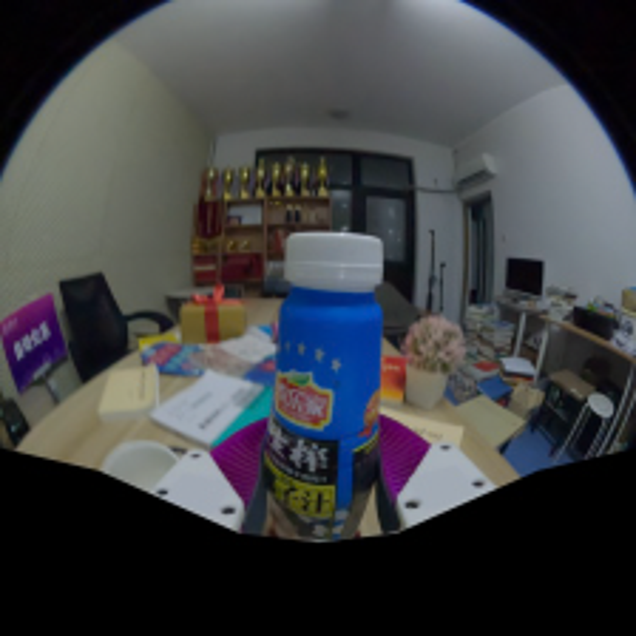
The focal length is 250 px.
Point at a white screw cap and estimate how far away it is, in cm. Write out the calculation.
Pixel: (333, 262)
Opposite edges: (333, 234), (333, 291)
Apparent size = 291 - 234 = 57 px
True size ≈ 1.8 cm
Distance from the camera = focal length × true size / apparent size = 250 × 1.8 / 57 = 7.9 cm
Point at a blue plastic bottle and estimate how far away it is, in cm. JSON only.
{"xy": [325, 384], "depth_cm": 8.0}
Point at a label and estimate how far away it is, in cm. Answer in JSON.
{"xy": [308, 455], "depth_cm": 8.2}
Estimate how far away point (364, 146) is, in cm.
295.4
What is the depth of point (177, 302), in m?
2.614
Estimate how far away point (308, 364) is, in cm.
8.1
